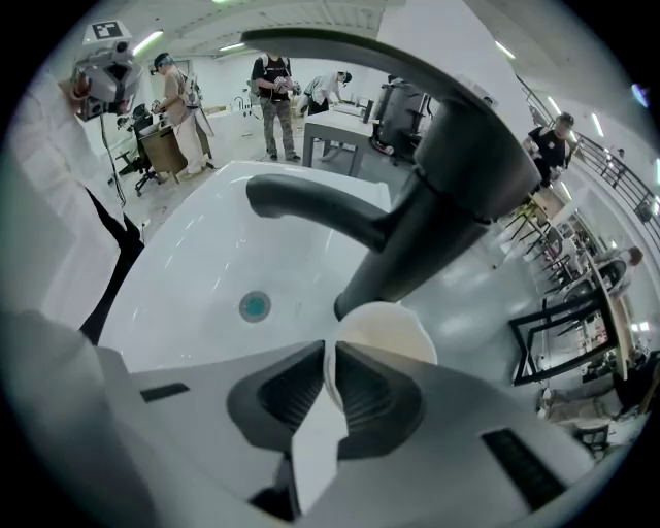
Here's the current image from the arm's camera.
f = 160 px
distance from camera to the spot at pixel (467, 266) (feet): 3
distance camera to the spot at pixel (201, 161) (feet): 5
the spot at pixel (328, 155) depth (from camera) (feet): 4
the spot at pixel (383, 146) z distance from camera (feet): 6
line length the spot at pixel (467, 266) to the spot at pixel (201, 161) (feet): 10
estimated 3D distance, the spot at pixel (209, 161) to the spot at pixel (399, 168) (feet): 9
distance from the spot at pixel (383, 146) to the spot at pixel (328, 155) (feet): 4
